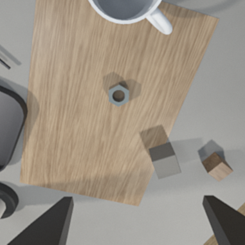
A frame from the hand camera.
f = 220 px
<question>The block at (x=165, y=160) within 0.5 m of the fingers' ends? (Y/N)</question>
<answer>Y</answer>
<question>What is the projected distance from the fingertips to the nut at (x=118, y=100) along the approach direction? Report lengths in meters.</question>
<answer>0.228</answer>
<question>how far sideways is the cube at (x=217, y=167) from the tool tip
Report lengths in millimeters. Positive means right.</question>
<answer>164</answer>
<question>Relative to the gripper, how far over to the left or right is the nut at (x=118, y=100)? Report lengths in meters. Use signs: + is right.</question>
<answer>-0.012</answer>
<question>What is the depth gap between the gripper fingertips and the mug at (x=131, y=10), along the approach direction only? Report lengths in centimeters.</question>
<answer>23.6</answer>
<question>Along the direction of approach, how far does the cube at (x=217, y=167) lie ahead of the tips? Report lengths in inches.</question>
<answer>8.1</answer>
